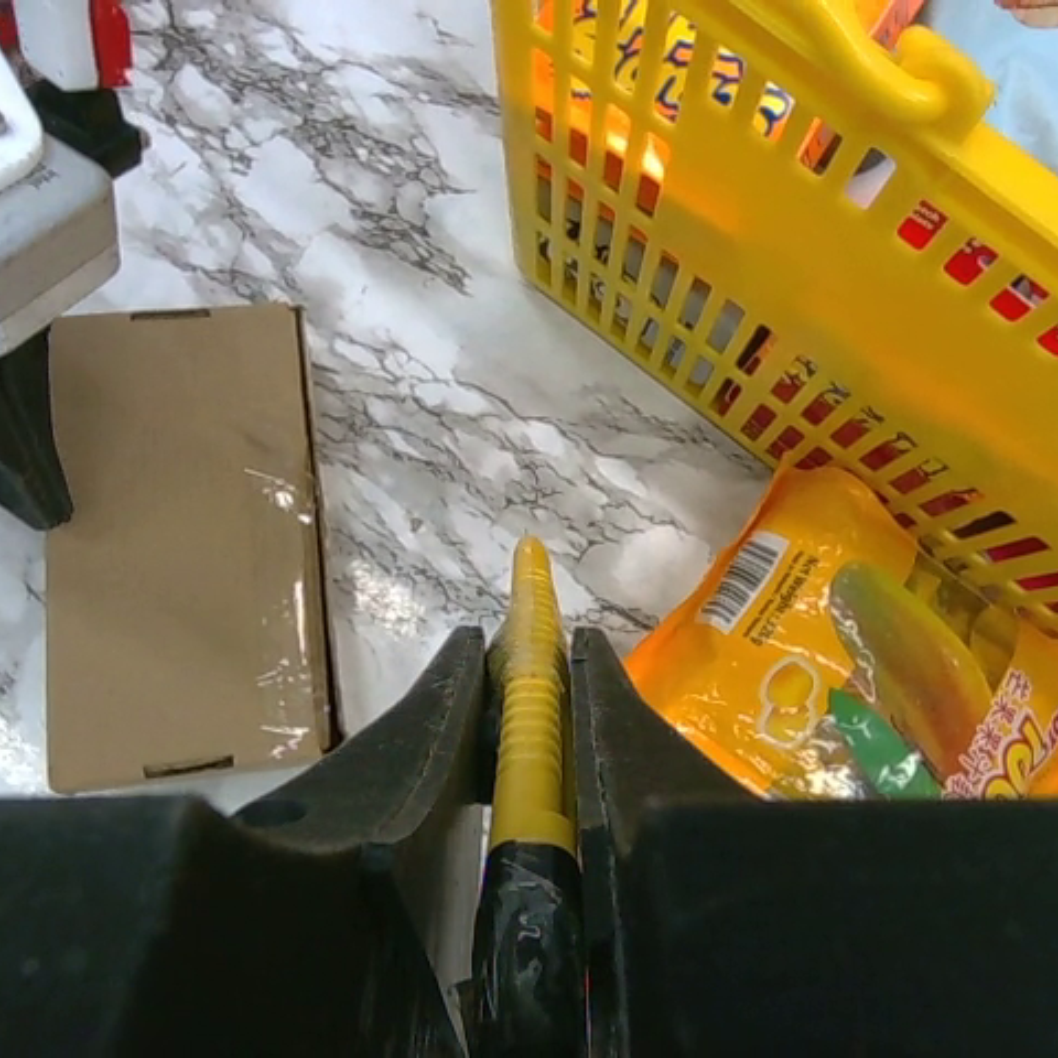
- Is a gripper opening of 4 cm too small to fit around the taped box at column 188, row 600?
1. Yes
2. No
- 1
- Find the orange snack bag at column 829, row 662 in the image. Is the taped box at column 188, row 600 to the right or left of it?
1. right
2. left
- 2
